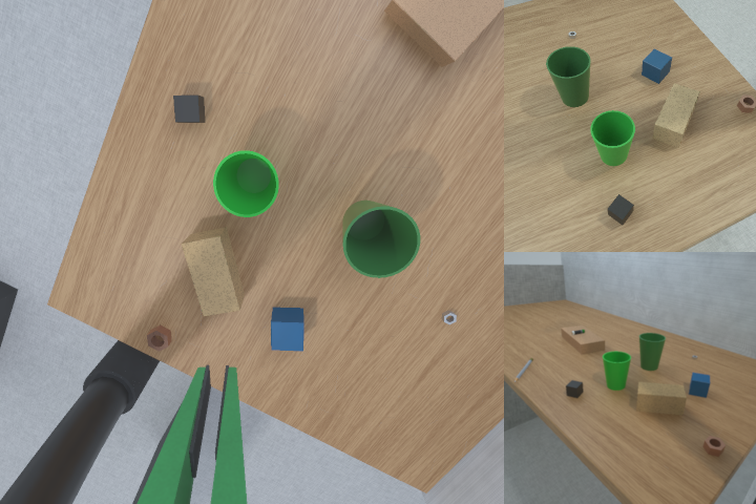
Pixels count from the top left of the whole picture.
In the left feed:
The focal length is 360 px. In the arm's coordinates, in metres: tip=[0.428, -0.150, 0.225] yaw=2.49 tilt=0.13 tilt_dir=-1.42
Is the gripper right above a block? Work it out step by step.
Block: pixel (189, 108)
Spot straight below the gripper: (272, 204)
Error right in the picture ~ -0.101 m
Error up in the picture ~ 0.101 m
Picture right, in the arm's axes = (cos(yaw), sin(yaw)) = (cos(2.49), sin(2.49)) = (-0.795, 0.606)
Picture up, in the arm's axes = (-sin(yaw), cos(yaw)) = (-0.606, -0.795)
Move = error right * picture right + error up * picture up = -0.101 * (-0.795, 0.606) + 0.101 * (-0.606, -0.795) = (0.019, -0.142) m
New position = tip + move = (0.428, -0.150) + (0.019, -0.142) = (0.447, -0.292) m
Distance to move = sqrt(0.019**2 + (-0.142)**2) = 0.143 m
Lined up (within 0.02 m)? 0.143 >= 0.02, so no
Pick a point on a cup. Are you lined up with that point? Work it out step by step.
Cup: pixel (246, 184)
Spot straight below the gripper: (272, 204)
Error right in the picture ~ -0.038 m
Error up in the picture ~ 0.011 m
Picture right, in the arm's axes = (cos(yaw), sin(yaw)) = (cos(2.49), sin(2.49)) = (-0.795, 0.606)
Picture up, in the arm's axes = (-sin(yaw), cos(yaw)) = (-0.606, -0.795)
Move = error right * picture right + error up * picture up = -0.038 * (-0.795, 0.606) + 0.011 * (-0.606, -0.795) = (0.024, -0.032) m
New position = tip + move = (0.428, -0.150) + (0.024, -0.032) = (0.452, -0.182) m
Distance to move = sqrt(0.024**2 + (-0.032)**2) = 0.040 m
Lined up (within 0.02 m)? 0.040 >= 0.02, so no
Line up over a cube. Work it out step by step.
Cube: pixel (287, 329)
Spot straight below the gripper: (272, 204)
Error right in the picture ~ 0.021 m
Error up in the picture ~ -0.178 m
Picture right, in the arm's axes = (cos(yaw), sin(yaw)) = (cos(2.49), sin(2.49)) = (-0.795, 0.606)
Picture up, in the arm's axes = (-sin(yaw), cos(yaw)) = (-0.606, -0.795)
Move = error right * picture right + error up * picture up = 0.021 * (-0.795, 0.606) + (-0.178) * (-0.606, -0.795) = (0.091, 0.154) m
New position = tip + move = (0.428, -0.150) + (0.091, 0.154) = (0.519, 0.004) m
Distance to move = sqrt(0.091**2 + 0.154**2) = 0.179 m
Lined up before moving (within 0.02 m)? 0.179 >= 0.02, so no
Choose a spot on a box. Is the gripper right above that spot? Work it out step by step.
Box: pixel (214, 271)
Spot straight below the gripper: (272, 204)
Error right in the picture ~ -0.075 m
Error up in the picture ~ -0.096 m
Picture right, in the arm's axes = (cos(yaw), sin(yaw)) = (cos(2.49), sin(2.49)) = (-0.795, 0.606)
Picture up, in the arm's axes = (-sin(yaw), cos(yaw)) = (-0.606, -0.795)
Move = error right * picture right + error up * picture up = -0.075 * (-0.795, 0.606) + (-0.096) * (-0.606, -0.795) = (0.118, 0.031) m
New position = tip + move = (0.428, -0.150) + (0.118, 0.031) = (0.546, -0.119) m
Distance to move = sqrt(0.118**2 + 0.031**2) = 0.122 m
Lined up (within 0.02 m)? 0.122 >= 0.02, so no
